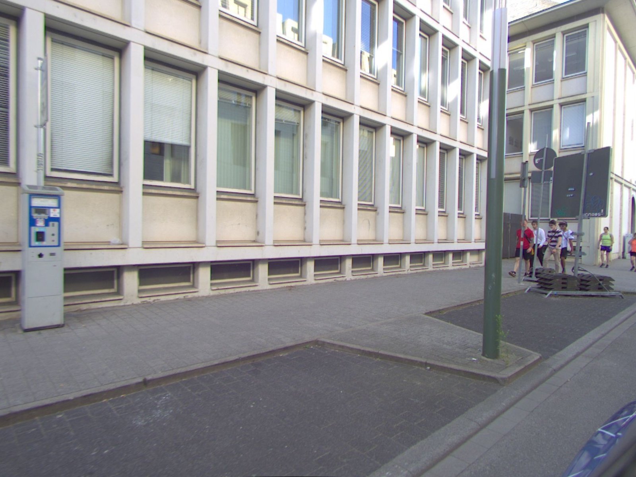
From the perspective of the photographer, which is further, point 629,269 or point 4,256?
point 629,269

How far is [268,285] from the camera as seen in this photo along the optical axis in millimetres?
7911

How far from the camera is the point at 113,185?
579 cm

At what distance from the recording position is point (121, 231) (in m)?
5.94

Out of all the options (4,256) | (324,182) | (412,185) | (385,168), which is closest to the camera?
(4,256)

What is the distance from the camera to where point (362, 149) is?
407 inches

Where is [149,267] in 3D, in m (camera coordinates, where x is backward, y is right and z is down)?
(-6.35, -2.78, 0.46)

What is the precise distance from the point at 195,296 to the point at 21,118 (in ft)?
11.5

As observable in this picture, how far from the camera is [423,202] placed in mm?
12317

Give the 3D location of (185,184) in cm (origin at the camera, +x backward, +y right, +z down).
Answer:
(-674, -232, -91)

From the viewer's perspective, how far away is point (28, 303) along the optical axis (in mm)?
4408

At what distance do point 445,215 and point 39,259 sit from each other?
37.4 feet

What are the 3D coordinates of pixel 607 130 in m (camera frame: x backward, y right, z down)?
(-18.78, 13.14, -4.73)

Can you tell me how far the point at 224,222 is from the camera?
726cm

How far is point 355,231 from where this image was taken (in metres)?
9.55

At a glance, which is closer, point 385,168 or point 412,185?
point 385,168

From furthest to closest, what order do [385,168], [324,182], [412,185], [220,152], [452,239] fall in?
[452,239] > [412,185] > [385,168] > [324,182] > [220,152]

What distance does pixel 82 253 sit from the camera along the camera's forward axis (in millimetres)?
5360

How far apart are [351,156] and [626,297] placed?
7318 millimetres

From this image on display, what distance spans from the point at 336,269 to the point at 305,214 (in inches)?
65.2

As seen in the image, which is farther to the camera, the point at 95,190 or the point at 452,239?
the point at 452,239

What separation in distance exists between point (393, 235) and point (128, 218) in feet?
23.7

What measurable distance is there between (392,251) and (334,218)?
2.56m
